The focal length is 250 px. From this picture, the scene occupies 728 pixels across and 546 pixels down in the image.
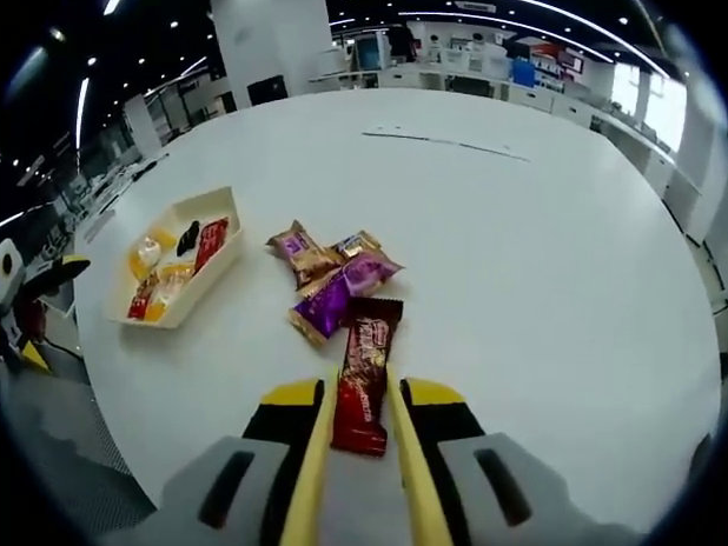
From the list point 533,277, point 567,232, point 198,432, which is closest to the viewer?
point 198,432

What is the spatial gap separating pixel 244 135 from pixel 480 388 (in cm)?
77.0

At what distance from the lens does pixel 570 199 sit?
0.776ft

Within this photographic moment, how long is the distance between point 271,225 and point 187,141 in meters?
1.118

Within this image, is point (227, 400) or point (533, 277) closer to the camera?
point (227, 400)

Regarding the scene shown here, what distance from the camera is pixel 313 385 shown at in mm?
95

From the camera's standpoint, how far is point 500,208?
0.232 metres

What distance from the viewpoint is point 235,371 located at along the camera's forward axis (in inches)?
5.99

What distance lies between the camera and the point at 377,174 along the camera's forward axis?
0.299 meters

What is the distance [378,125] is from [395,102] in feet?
0.804

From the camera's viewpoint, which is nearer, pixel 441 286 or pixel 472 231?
pixel 441 286

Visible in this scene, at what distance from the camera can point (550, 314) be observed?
0.488ft

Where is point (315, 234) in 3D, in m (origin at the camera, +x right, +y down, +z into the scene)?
(-0.047, -0.037, 0.235)

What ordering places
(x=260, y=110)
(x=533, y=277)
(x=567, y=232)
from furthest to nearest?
(x=260, y=110)
(x=567, y=232)
(x=533, y=277)

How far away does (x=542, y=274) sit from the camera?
172mm

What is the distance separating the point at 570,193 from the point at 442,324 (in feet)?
0.958

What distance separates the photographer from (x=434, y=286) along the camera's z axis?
0.181 metres

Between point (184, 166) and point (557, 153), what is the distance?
0.919 m

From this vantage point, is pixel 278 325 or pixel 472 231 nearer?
pixel 278 325

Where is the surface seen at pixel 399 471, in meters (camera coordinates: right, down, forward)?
(0.020, 0.109, 0.103)

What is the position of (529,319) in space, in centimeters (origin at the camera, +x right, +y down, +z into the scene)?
(12.1, 3.4, 15.0)

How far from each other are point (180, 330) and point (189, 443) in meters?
0.105

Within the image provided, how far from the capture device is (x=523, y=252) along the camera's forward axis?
19.1cm
